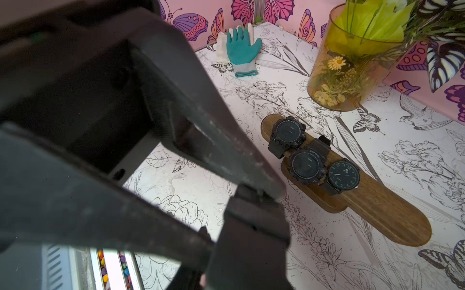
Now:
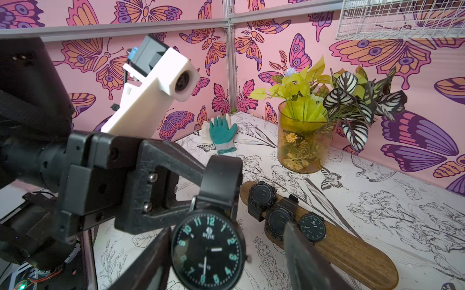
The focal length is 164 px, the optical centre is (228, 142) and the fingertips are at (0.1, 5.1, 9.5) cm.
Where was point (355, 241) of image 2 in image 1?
[391, 196]
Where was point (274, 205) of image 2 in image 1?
[302, 146]
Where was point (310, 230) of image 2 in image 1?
[340, 178]
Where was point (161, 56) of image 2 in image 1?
out of view
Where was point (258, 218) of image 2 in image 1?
[279, 156]
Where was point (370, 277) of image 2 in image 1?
[396, 232]
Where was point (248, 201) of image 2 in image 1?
[270, 138]
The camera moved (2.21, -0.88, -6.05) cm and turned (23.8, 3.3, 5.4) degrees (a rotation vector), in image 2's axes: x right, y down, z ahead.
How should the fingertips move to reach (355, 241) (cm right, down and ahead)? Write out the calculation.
In image 1: (391, 196)
Lens distortion: small
Without the rotation = (391, 196) rotated by (-23.8, -3.3, -5.4) degrees = (417, 262)
Shift in x = 417 - 355 = 62 px
Pixels from centre = 417 - 228 = 189 px
Depth = (focal length * move right - pixels from centre * move ahead) / shift = (164 * 2.21 - 189 * (-6.05)) / 62 = (362.44 - (-1143.45)) / 62 = 1505.89 / 62 = 24.3 cm
Right of the camera: about 19.0 cm
Down from the camera: about 13.9 cm
From the fingertips = (right, down, depth) - fingertips = (19.0, 13.9, 24.3) - (0.1, 5.1, 9.5) = (18.9, 8.8, 14.8) cm
Is that point where the fingertips would close? no
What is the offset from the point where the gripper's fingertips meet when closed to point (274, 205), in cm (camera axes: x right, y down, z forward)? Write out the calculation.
In image 1: (302, 146)
Lens distortion: small
Without the rotation = (302, 146) rotated by (-23.8, -3.3, -5.4) degrees = (300, 211)
Shift in x = 300 - 274 = 26 px
Pixels from centre = 300 - 228 = 72 px
Depth = (focal length * move right - pixels from centre * move ahead) / shift = (164 * 2.21 - 72 * (-6.05)) / 26 = (362.44 - (-435.6)) / 26 = 798.04 / 26 = 30.7 cm
Right of the camera: about 8.6 cm
Down from the camera: about 11.1 cm
From the fingertips = (right, down, depth) - fingertips = (8.6, 11.1, 30.7) - (0.1, 5.1, 9.5) = (8.5, 6.0, 21.2) cm
Is that point where the fingertips would close? no
